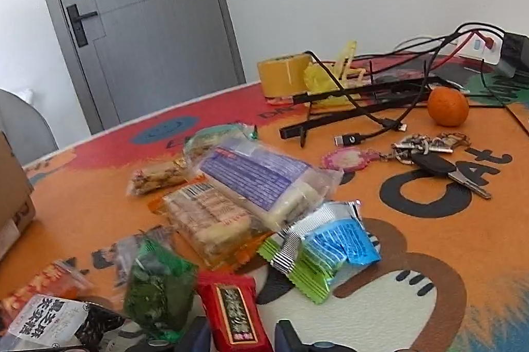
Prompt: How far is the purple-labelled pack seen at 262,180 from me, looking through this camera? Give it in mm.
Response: 244

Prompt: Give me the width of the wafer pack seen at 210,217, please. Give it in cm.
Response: 3.9

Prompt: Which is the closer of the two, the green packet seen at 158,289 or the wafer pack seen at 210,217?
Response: green packet

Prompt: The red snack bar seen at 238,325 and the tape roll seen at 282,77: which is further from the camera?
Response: tape roll

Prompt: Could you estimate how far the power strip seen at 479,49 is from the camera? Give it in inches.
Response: 16.8

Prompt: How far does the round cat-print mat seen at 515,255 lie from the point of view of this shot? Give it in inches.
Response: 6.9

